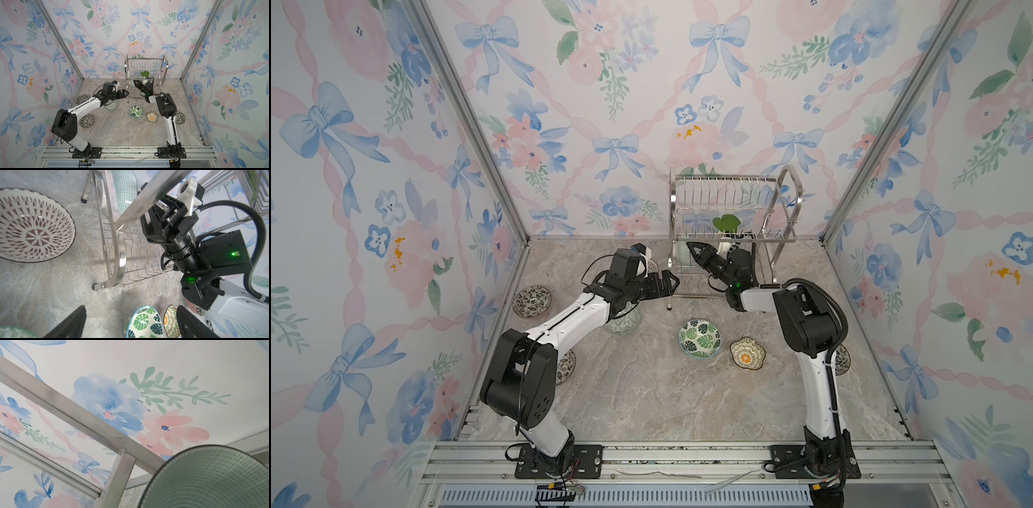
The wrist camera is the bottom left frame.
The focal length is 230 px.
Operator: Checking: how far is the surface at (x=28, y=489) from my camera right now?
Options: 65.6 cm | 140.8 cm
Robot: 65.6 cm
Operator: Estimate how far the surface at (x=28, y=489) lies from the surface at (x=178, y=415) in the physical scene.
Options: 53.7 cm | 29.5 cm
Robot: 53.7 cm
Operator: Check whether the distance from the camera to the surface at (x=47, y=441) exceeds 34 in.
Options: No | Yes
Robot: No
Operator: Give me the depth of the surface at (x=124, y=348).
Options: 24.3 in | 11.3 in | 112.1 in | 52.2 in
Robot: 11.3 in
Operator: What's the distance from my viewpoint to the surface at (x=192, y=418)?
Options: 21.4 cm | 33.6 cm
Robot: 33.6 cm
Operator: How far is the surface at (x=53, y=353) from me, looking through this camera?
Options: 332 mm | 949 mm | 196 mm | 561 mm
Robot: 332 mm
